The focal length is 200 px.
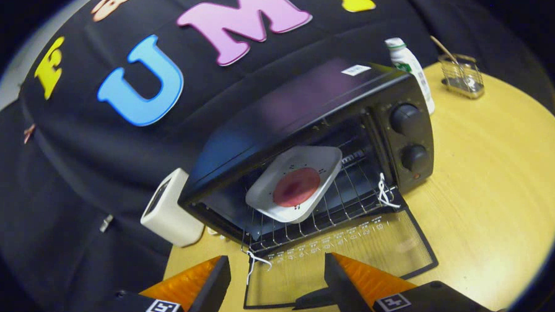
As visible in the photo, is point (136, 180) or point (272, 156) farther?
point (136, 180)

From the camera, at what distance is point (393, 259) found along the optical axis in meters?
0.199

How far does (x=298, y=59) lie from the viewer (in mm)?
588

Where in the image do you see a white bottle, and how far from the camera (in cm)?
(408,65), 29.3 cm

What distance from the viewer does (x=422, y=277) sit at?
15.0cm

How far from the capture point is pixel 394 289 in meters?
0.070

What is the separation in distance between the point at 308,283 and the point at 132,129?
752 mm

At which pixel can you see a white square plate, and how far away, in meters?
(297,182), 0.292 meters

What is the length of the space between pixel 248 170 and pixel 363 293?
16.8 centimetres

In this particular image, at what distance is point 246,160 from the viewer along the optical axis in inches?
8.20

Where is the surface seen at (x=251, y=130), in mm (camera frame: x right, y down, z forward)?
(-35, -38, 265)

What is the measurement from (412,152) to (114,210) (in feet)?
3.203

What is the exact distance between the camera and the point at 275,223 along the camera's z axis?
318 mm

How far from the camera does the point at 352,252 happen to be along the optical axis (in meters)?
0.244

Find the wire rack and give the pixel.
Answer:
(352, 198)

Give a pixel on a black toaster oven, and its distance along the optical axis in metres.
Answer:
(309, 111), 0.211 metres

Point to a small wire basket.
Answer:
(463,77)

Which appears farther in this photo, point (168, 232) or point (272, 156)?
point (168, 232)

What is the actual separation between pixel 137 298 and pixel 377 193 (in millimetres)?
281

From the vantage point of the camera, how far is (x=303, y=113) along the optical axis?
0.705 ft

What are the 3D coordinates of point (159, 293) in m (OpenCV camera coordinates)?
(-0.064, 0.081, 0.069)
